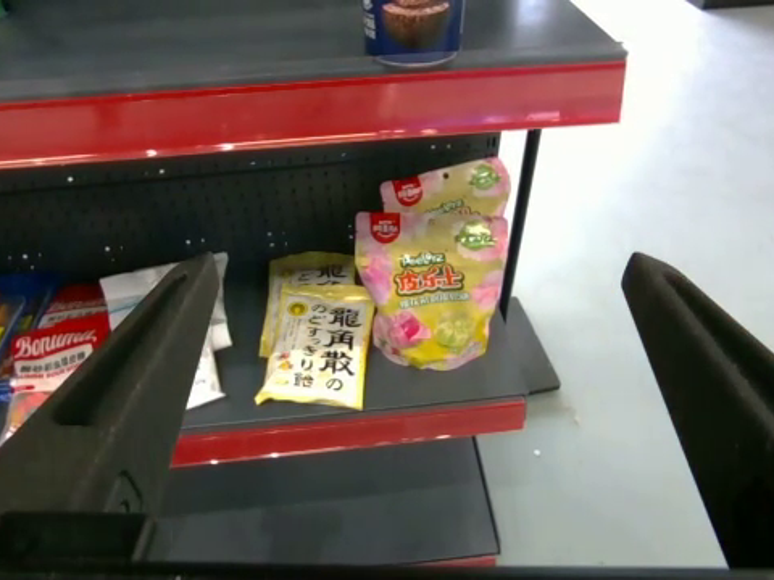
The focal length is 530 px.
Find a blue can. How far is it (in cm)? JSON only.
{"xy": [413, 26], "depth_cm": 32.5}
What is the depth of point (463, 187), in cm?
65.3
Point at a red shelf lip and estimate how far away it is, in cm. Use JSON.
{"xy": [133, 126], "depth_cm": 33.6}
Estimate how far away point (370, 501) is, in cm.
98.0
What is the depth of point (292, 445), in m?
0.65
